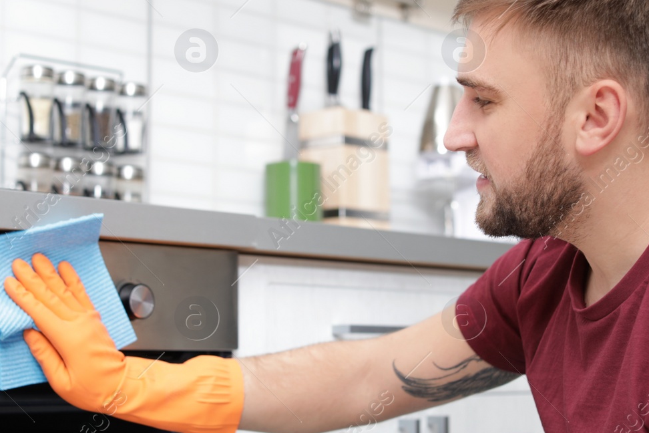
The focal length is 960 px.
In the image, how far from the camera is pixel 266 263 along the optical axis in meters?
1.23

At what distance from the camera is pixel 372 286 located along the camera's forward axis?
4.51 feet

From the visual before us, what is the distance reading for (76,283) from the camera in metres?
1.01

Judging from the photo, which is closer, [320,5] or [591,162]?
[591,162]

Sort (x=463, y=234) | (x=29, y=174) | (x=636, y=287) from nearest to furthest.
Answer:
1. (x=636, y=287)
2. (x=29, y=174)
3. (x=463, y=234)

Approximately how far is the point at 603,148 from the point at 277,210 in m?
0.90

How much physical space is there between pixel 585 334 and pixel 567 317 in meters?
0.06

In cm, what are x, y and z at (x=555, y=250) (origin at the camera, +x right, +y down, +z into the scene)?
(28, 4, 116)

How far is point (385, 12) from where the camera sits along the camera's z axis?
2204mm

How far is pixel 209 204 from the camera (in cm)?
182

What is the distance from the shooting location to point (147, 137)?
5.66 ft

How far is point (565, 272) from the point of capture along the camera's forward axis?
112 cm

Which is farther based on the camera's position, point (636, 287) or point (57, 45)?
point (57, 45)

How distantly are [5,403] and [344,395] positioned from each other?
1.31ft

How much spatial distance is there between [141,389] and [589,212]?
1.69 feet

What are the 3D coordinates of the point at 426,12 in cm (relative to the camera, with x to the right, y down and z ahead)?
(24, -49, 229)

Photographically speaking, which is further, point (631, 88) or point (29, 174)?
point (29, 174)

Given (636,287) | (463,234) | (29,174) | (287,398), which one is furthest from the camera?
(463,234)

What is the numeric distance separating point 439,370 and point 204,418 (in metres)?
0.31

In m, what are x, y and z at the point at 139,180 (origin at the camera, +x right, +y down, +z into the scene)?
(-0.30, -0.06, 1.57)

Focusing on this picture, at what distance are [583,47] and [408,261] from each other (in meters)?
0.47

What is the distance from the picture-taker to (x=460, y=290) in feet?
4.94

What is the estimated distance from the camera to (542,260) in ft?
3.81
